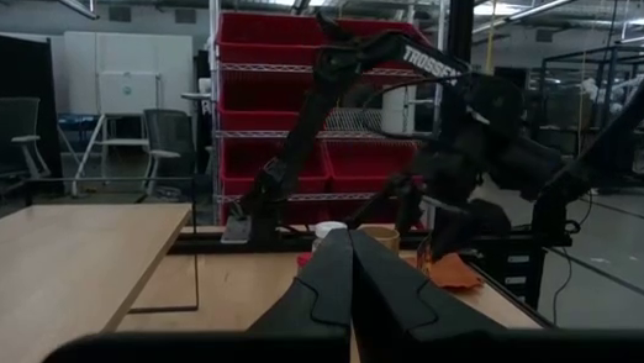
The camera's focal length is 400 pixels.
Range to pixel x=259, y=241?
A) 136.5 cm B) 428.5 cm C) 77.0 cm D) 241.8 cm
C)
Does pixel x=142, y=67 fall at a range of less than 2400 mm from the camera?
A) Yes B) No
B)
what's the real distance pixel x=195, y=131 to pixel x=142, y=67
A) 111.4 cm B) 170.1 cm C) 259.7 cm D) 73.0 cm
B)
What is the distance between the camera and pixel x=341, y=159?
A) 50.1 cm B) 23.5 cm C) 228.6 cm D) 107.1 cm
C)
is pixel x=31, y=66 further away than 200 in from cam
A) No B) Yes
A)
